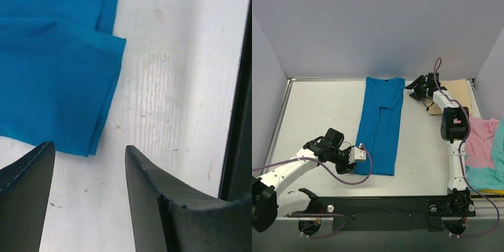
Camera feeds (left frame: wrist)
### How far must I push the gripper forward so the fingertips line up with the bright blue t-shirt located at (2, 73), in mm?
66 mm.

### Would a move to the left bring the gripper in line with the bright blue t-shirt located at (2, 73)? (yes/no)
Yes.

